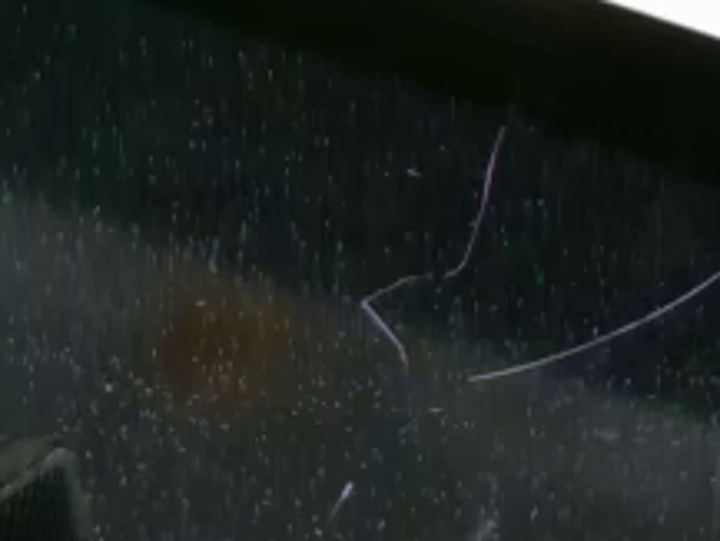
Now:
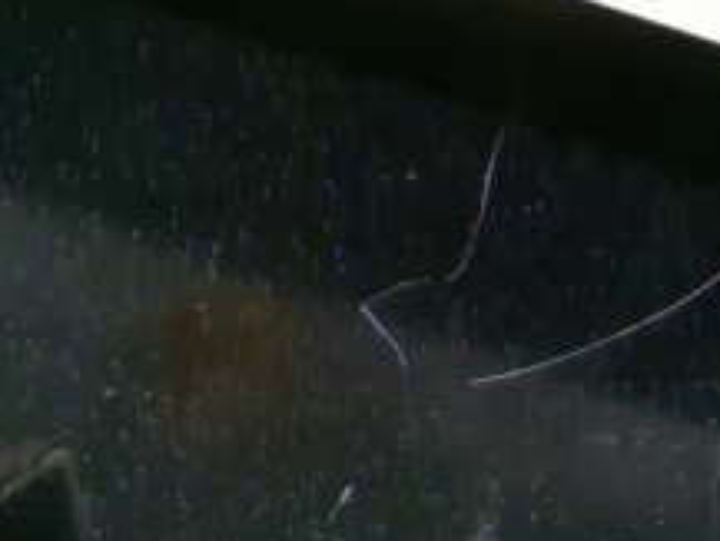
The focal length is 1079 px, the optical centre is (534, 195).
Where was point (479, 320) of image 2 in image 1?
[480, 316]
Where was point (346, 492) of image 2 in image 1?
[347, 489]
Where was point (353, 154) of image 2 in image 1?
[354, 150]
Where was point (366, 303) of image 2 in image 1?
[367, 299]
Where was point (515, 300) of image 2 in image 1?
[517, 296]
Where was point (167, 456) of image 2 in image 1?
[167, 452]
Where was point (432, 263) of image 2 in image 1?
[433, 260]
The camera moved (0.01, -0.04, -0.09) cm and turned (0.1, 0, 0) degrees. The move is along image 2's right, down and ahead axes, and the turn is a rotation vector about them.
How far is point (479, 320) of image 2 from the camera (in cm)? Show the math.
In image 1: (480, 316)
Lens distortion: small
Corrected for the turn = (480, 316) rotated by (-0.1, 0, 0) degrees = (480, 318)
Shift in y = 318 - 320 = -2 px, too small to triangulate
Estimated depth ≈ 30.9 cm
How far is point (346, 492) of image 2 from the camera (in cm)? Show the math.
In image 1: (347, 489)
Lens distortion: small
Corrected for the turn = (347, 489) rotated by (-0.1, 0, 0) degrees = (347, 491)
Shift in x = 347 - 346 = 1 px, too small to triangulate
Estimated depth ≈ 25.6 cm
